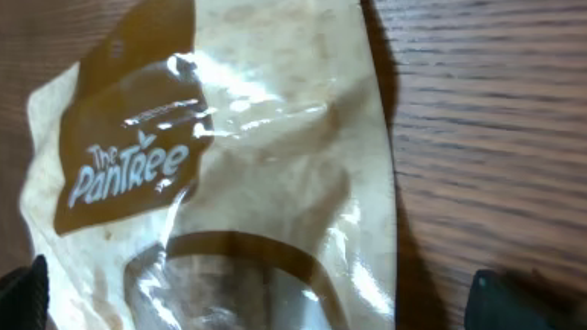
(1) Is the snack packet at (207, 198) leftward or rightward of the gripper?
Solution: Left
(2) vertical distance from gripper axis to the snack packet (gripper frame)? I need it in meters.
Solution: Up by 0.002 metres
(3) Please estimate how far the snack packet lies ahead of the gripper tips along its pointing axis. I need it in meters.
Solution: 0.029 metres
